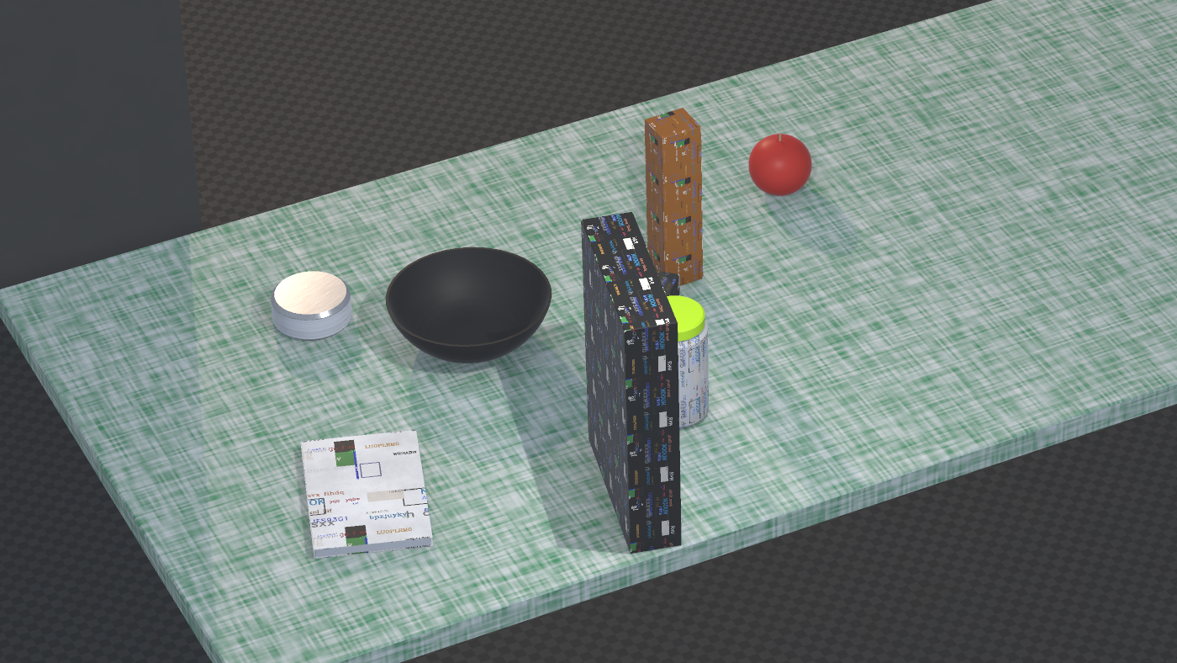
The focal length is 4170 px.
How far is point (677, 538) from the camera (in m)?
4.15
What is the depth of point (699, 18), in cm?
625.2
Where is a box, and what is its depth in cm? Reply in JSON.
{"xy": [632, 381], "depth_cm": 401.7}
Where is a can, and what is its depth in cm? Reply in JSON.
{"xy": [311, 305], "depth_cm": 443.0}
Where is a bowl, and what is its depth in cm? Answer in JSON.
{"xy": [468, 303], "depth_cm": 447.0}
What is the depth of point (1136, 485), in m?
5.35
